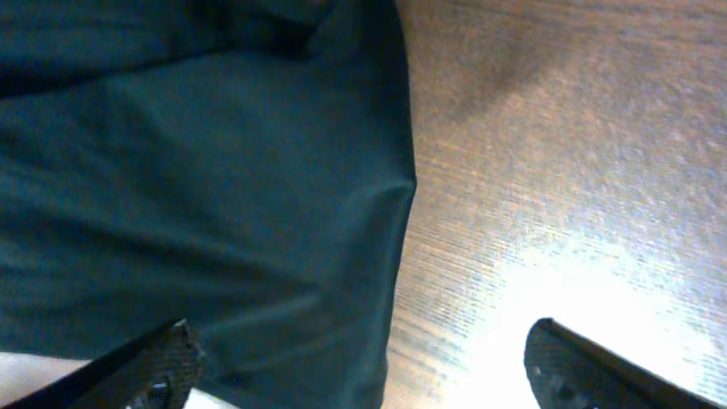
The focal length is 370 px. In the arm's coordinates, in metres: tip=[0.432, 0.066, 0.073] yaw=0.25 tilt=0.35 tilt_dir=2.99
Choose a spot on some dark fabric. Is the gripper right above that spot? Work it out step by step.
Dark fabric: pixel (208, 158)
Where the gripper would land: (418, 230)
Error right in the picture ≈ -0.106 m
Error up in the picture ≈ 0.029 m
Picture right, in the arm's axes = (cos(yaw), sin(yaw)) = (cos(0.25), sin(0.25)) = (0.969, 0.247)
Picture up, in the arm's axes = (-sin(yaw), cos(yaw)) = (-0.247, 0.969)
Move = error right × picture right + error up × picture up = -0.106 × (0.969, 0.247) + 0.029 × (-0.247, 0.969) = (-0.110, 0.002) m
New position = tip + move = (0.432, 0.066) + (-0.110, 0.002) = (0.322, 0.068) m
Distance to move = √((-0.110)² + 0.002²) = 0.110 m
Lined up (within 0.02 m)? 0.110 ≥ 0.02, so no
